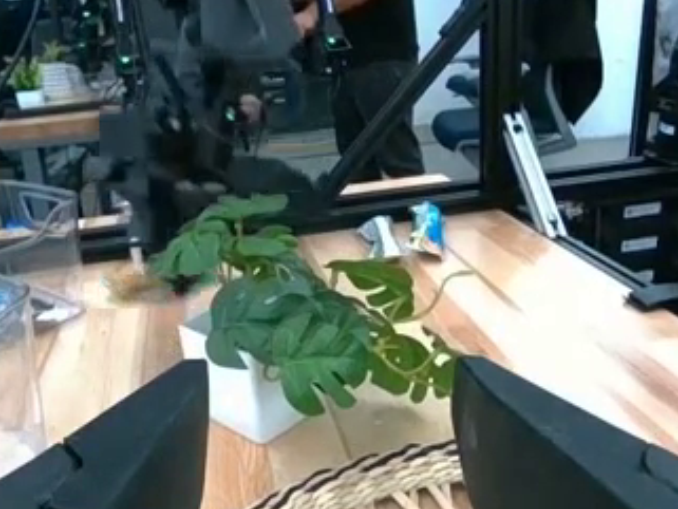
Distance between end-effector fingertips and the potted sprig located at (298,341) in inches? Approx. 8.8 in.
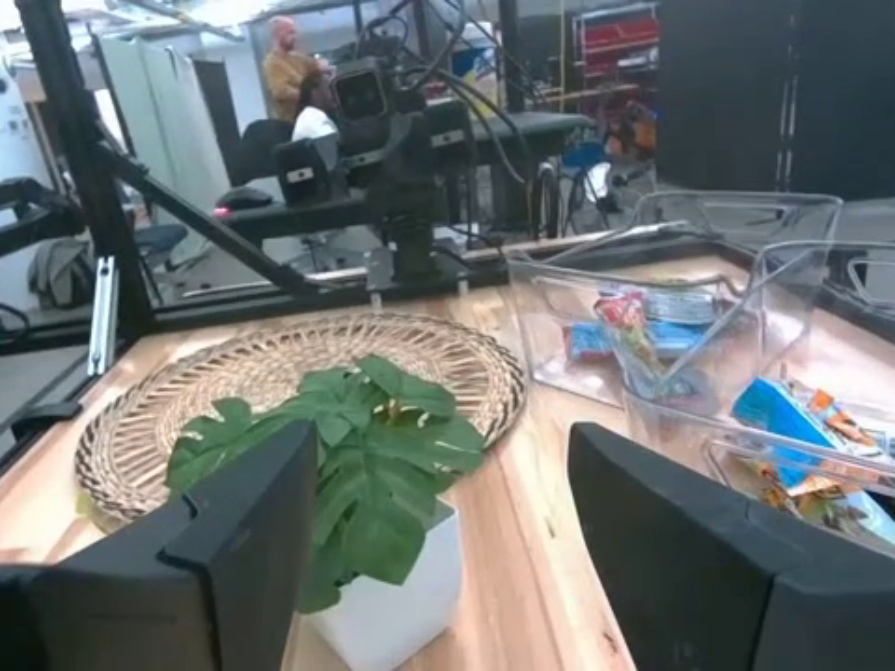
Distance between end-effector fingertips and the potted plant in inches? Approx. 4.9 in.
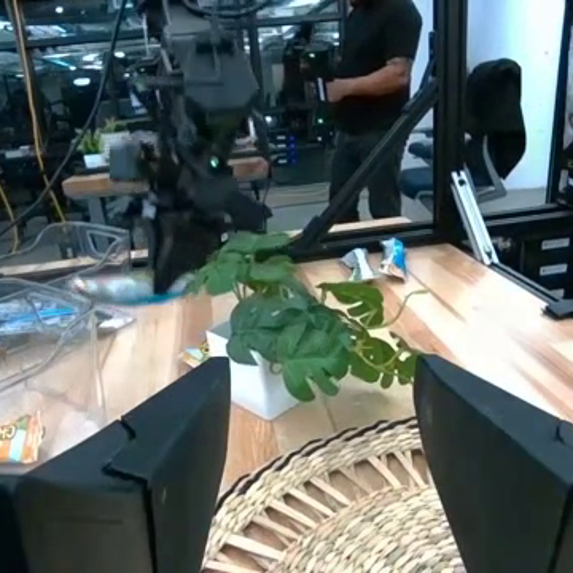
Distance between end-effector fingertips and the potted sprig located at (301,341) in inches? Approx. 8.8 in.
